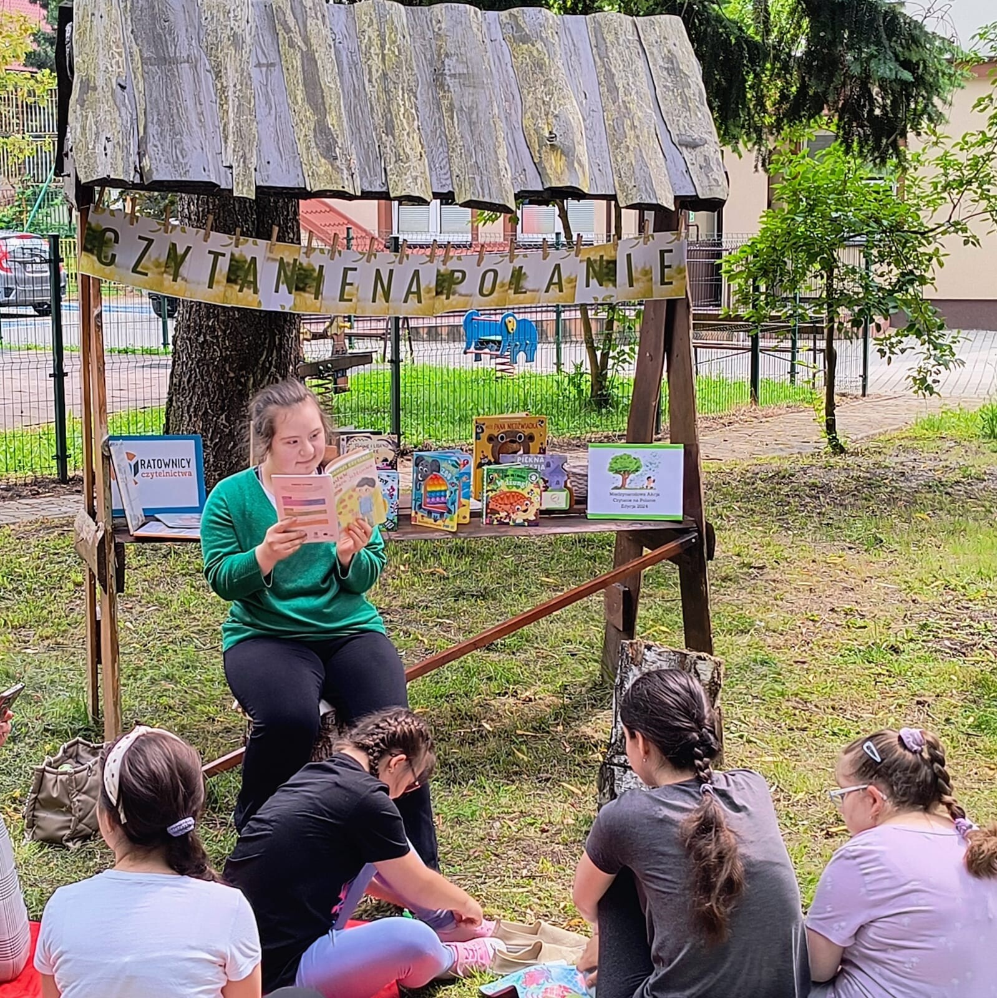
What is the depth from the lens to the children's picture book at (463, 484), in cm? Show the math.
Edges: (452, 449), (467, 523)
Real span parallel to the image plane ≈ 28.8 cm
Apparent span = √((467 - 452)² + (523 - 449)²) = 76 px
Focal length ≈ 1250 px
Distance from the camera = focal length · real span / apparent span = 1250 · 28.8 / 76 = 473.7 cm
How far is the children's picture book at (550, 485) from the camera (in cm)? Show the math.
Edges: (499, 461), (567, 461)
Real span parallel to the image plane ≈ 26.8 cm
Apparent span = 567 - 499 = 68 px
Distance from the camera = focal length · real span / apparent span = 1250 · 26.8 / 68 = 492.6 cm
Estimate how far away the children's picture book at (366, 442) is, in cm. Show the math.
Edges: (339, 448), (399, 452)
Real span parallel to the image plane ≈ 23.0 cm
Apparent span = √((399 - 339)² + (452 - 448)²) = 60 px
Distance from the camera = focal length · real span / apparent span = 1250 · 23.0 / 60 = 479.2 cm
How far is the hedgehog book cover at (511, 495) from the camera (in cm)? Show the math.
Edges: (511, 464), (511, 526)
Real span parallel to the image plane ≈ 23.9 cm
Apparent span = 526 - 464 = 62 px
Distance from the camera = focal length · real span / apparent span = 1250 · 23.9 / 62 = 481.9 cm
